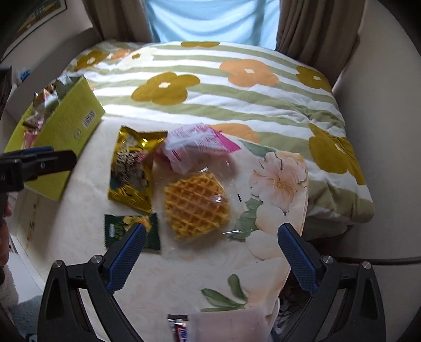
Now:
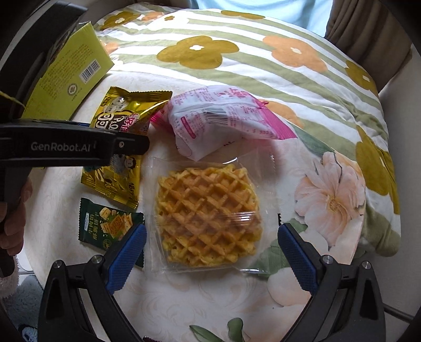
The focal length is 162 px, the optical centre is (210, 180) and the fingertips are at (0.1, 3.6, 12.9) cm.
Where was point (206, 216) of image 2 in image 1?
[195, 203]
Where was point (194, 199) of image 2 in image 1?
[186, 195]
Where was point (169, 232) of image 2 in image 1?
[175, 217]
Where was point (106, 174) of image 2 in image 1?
[128, 190]
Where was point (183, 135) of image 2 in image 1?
[175, 160]
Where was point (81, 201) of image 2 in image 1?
[105, 217]
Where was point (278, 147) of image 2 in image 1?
[232, 157]
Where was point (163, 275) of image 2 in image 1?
[175, 252]
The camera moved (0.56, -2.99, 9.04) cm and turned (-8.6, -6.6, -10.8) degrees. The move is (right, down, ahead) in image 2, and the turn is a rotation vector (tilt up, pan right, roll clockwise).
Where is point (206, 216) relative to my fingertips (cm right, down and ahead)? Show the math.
In image 1: (195, 203)
Lens distortion: small
Corrected for the turn = (195, 203) rotated by (8.6, 6.6, 10.8) degrees = (212, 177)
Parallax in y = 177 - 216 = -39 px
Pixels from centre = 177 - 180 = -3 px
Depth = (focal length · move down - pixels from centre · move ahead) / parallax = (162 · (-2.99) - (-3) · 9.04) / (-39) = (-484.38 - (-27.12)) / (-39) = -457.26 / (-39) = 11.7 cm
Right of the camera = (x - centre x) · depth / focal length = (206 - 210) · 11.7 / 162 = -0.3 cm
Down from the camera = (y - centre y) · depth / focal length = (216 - 180) · 11.7 / 162 = 2.6 cm
From the fingertips = (right, down, depth) - fingertips = (-0.3, 2.6, 11.7) - (0.1, 3.6, 12.9) = (-0.4, -1.0, -1.2) cm
Between the fingers? maybe
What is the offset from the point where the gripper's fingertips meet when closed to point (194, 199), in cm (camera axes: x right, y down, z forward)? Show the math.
In image 1: (186, 195)
Lens distortion: small
Corrected for the turn = (186, 195) rotated by (8.6, 6.6, 10.8) degrees = (205, 168)
Parallax in y = 168 - 199 = -31 px
Pixels from centre = 168 - 180 = -12 px
Depth = (focal length · move down - pixels from centre · move ahead) / parallax = (162 · (-2.99) - (-12) · 9.04) / (-31) = (-484.38 - (-108.48)) / (-31) = -375.9 / (-31) = 12.1 cm
Right of the camera = (x - centre x) · depth / focal length = (194 - 210) · 12.1 / 162 = -1.2 cm
Down from the camera = (y - centre y) · depth / focal length = (199 - 180) · 12.1 / 162 = 1.4 cm
From the fingertips = (right, down, depth) - fingertips = (-1.2, 1.4, 12.1) - (0.1, 3.6, 12.9) = (-1.3, -2.2, -0.8) cm
Between the fingers? no
